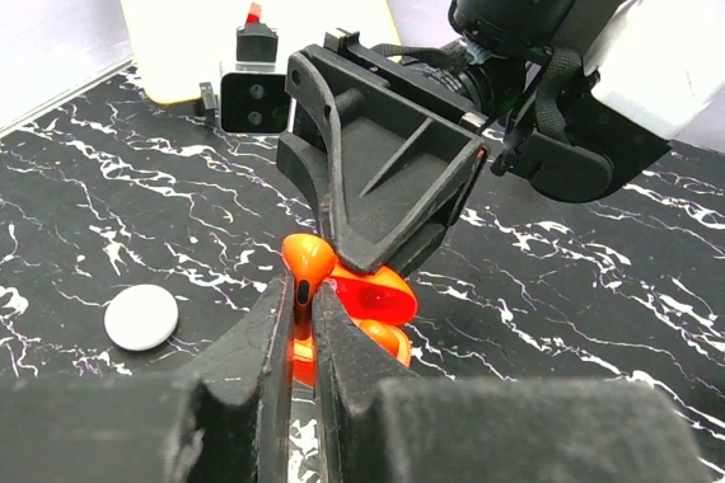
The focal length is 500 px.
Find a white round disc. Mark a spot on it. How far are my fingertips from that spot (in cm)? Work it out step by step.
Where the fingertips would meet: pixel (302, 295), depth ~ 14.9 cm
White round disc: pixel (141, 317), depth ~ 34.5 cm
Ahead = object depth - fingertip depth = 34.5 - 14.9 = 19.6 cm
Right of the fingertips ~ -11.4 cm
Down from the fingertips ~ 4.0 cm
Total distance = sqrt(ahead**2 + right**2 + down**2) = sqrt(19.6**2 + (-11.4)**2 + 4.0**2) = 23.0 cm
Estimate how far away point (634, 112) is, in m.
0.251
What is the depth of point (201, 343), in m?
0.351
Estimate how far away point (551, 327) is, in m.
0.370
